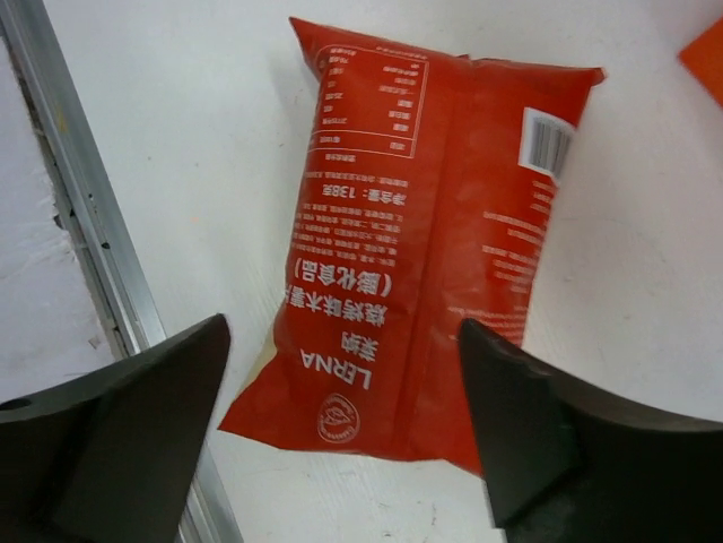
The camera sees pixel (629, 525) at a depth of 61 mm.
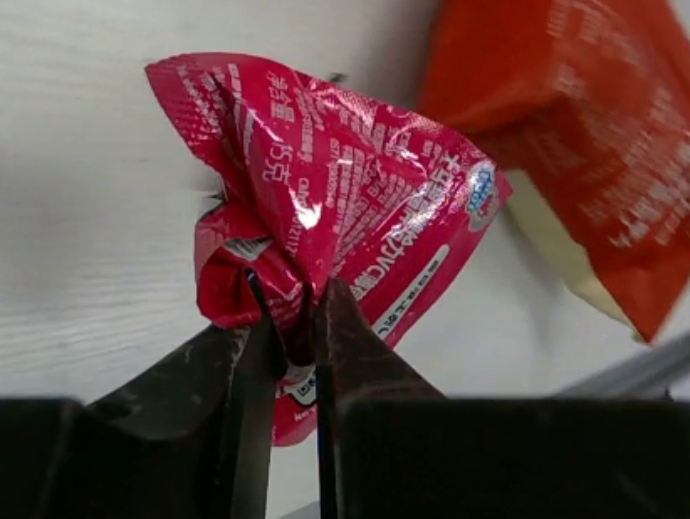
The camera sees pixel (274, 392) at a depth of 139 mm.
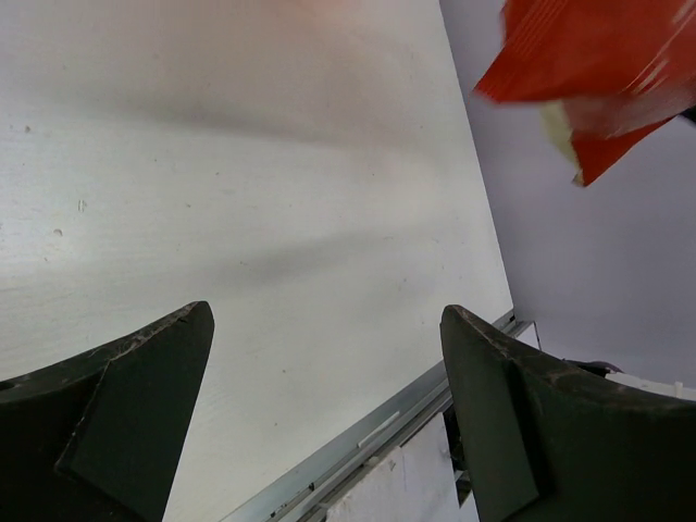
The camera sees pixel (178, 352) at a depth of 121 mm.
